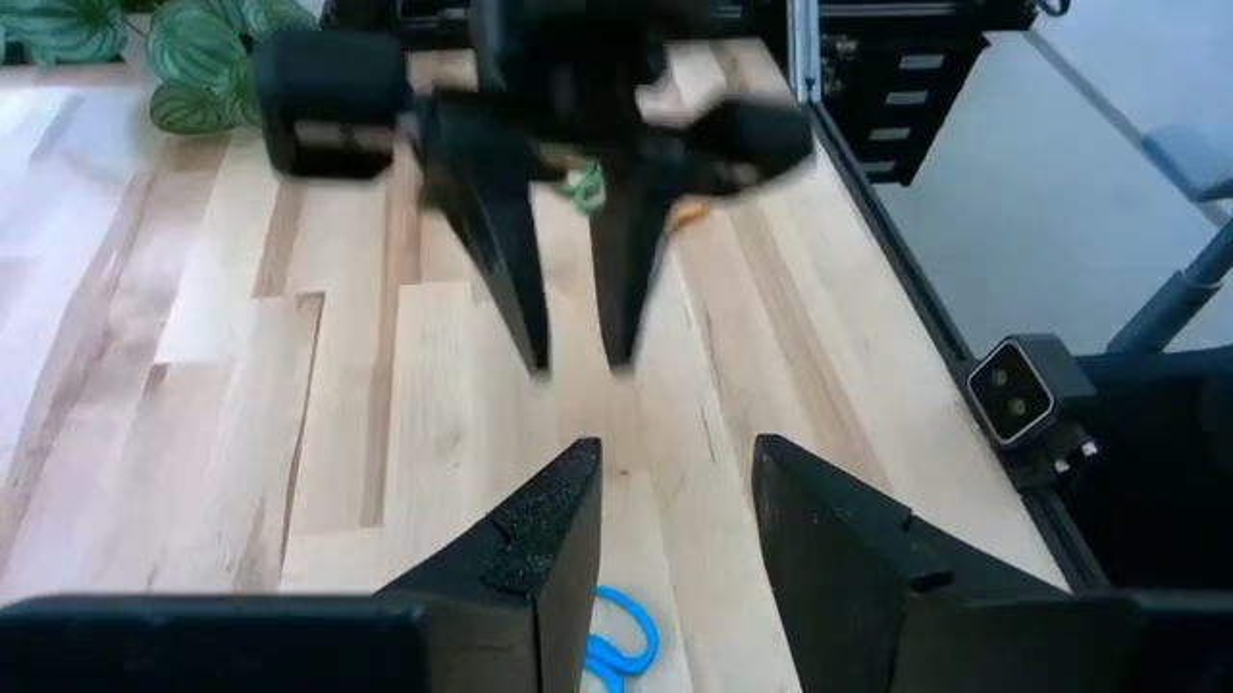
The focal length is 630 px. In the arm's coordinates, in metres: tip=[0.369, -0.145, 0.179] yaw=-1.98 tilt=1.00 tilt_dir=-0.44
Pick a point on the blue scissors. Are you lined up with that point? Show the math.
Blue scissors: pixel (609, 665)
Going straight down, the gripper lands at: (622, 672)
Error right in the image ≈ -0.005 m
Error up in the image ≈ 0.002 m
Image right, in the arm's axes = (cos(yaw), sin(yaw)) = (cos(-1.98), sin(-1.98)) = (-0.398, -0.917)
Image up, in the arm's axes = (-sin(yaw), cos(yaw)) = (0.917, -0.398)
Move = error right × image right + error up × image up = -0.005 × (-0.398, -0.917) + 0.002 × (0.917, -0.398) = (0.004, 0.004) m
New position = tip + move = (0.369, -0.145) + (0.004, 0.004) = (0.373, -0.141) m
Length of the move = √(0.004² + 0.004²) = 0.006 m
Lined up (within 0.02 m)? 0.006 < 0.02, so yes
